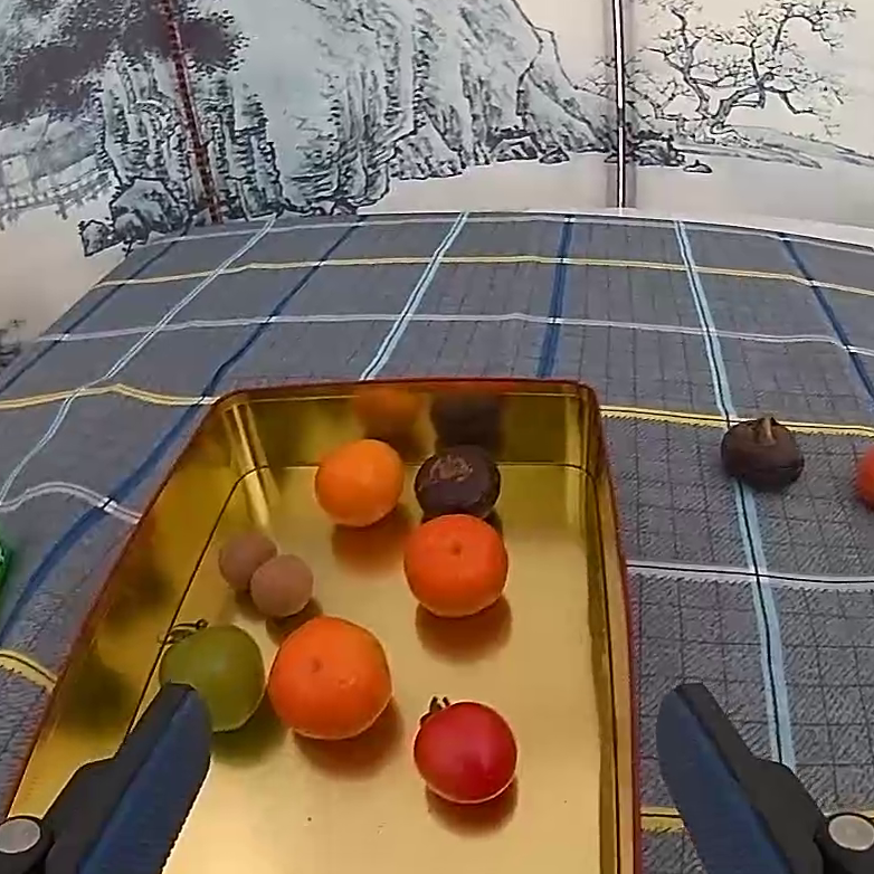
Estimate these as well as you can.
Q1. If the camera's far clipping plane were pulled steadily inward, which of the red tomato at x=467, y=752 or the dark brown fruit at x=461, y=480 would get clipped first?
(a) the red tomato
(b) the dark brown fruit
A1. b

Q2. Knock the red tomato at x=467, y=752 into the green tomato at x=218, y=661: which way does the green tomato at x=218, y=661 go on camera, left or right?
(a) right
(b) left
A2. b

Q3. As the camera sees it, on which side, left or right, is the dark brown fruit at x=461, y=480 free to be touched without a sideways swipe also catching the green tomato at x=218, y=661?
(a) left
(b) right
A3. b

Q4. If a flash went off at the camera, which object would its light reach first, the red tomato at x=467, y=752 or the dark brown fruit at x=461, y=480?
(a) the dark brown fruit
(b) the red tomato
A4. b

